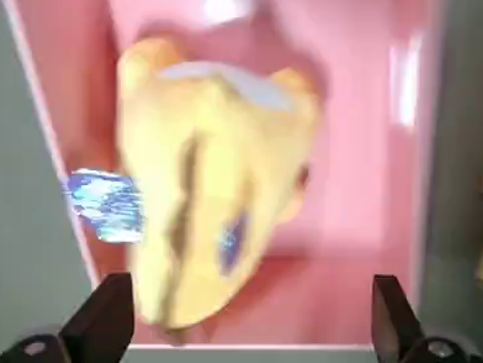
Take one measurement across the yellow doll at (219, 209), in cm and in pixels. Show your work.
Actual size ≈ 16.5 cm
Edges: (219, 64), (219, 309)
Size in the image = 309 - 64 = 245 px
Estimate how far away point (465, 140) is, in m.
0.400
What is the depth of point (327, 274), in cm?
43.9
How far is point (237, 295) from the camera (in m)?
0.426
